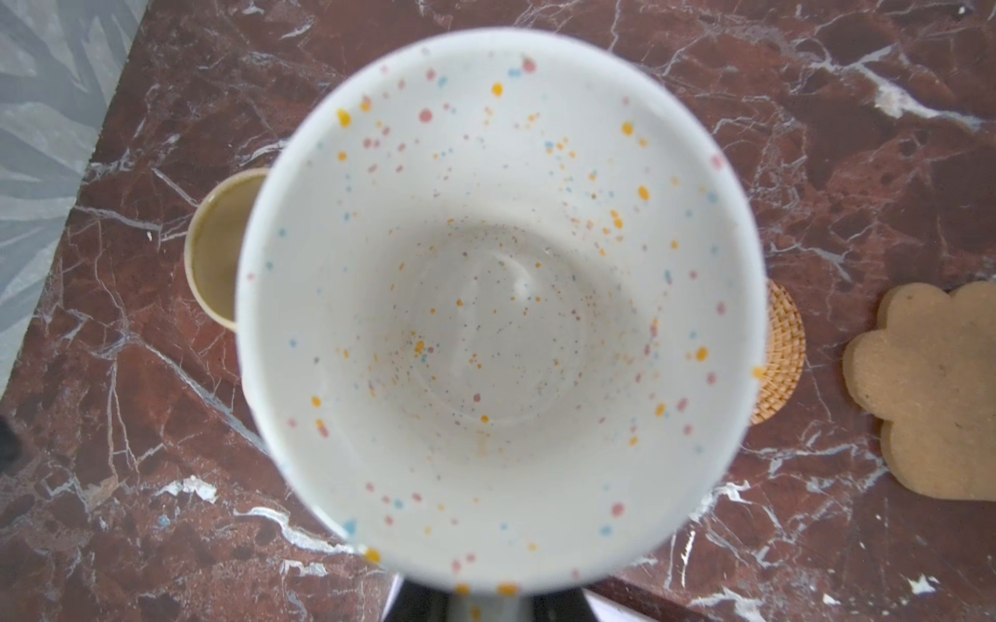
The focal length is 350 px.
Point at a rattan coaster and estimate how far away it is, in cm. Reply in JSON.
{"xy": [781, 356], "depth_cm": 22.7}
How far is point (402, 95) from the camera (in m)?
0.066
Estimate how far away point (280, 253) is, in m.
0.064
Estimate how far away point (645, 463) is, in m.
0.068
